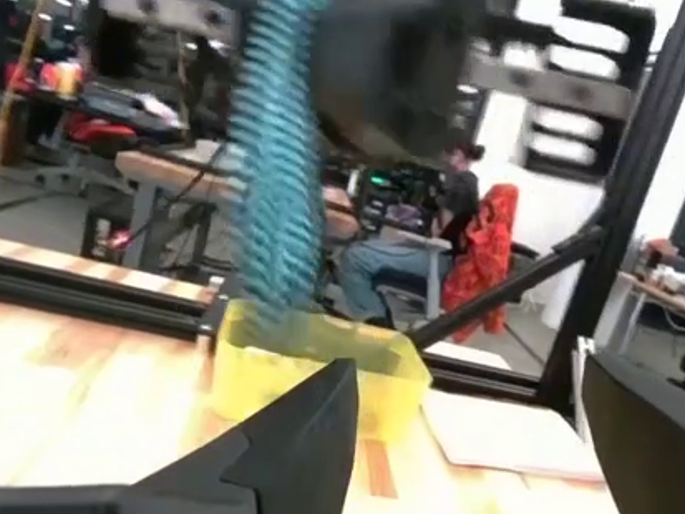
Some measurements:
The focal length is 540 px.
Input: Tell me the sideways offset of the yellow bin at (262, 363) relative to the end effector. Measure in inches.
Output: left 5.4
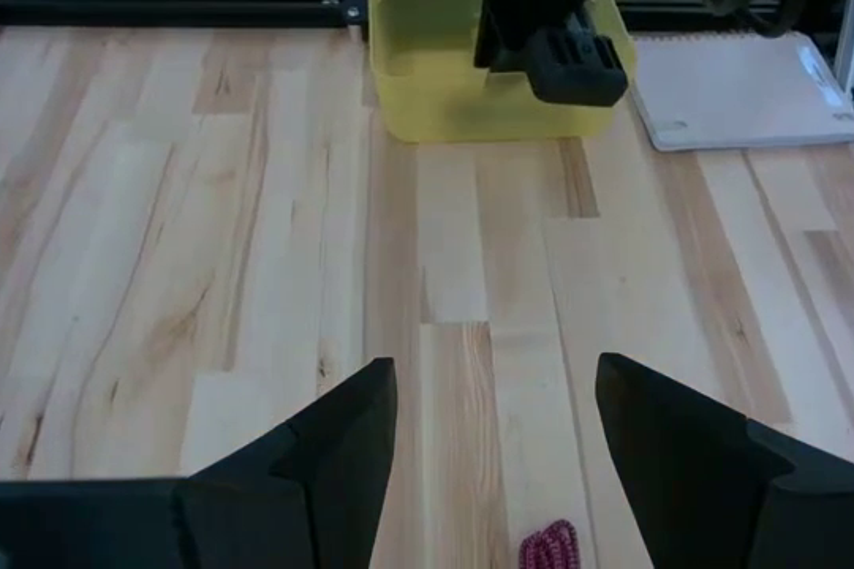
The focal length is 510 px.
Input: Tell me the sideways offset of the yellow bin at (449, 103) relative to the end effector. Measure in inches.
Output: left 0.4
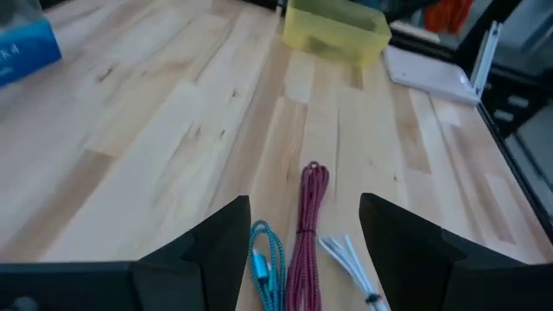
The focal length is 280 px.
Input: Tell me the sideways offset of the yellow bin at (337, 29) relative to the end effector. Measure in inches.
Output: right 3.3
